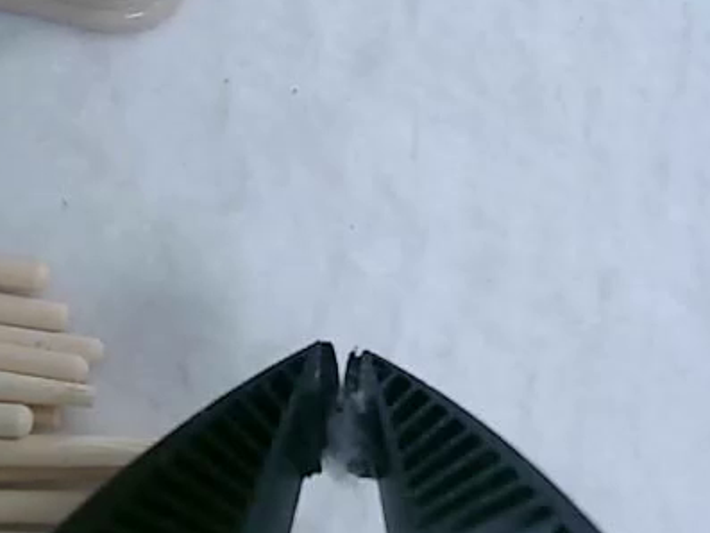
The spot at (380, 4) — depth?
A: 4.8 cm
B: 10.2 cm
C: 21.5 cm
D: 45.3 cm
C
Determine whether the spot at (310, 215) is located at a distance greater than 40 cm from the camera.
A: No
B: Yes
A
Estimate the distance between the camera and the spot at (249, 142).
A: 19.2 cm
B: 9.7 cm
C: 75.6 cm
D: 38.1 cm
A
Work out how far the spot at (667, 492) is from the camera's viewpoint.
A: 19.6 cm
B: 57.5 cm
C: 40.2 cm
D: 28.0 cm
A
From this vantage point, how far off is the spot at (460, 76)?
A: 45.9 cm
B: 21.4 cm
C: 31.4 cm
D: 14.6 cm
B
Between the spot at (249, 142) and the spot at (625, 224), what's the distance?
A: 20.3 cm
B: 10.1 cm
B
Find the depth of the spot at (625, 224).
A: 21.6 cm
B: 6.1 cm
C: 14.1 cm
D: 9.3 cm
A
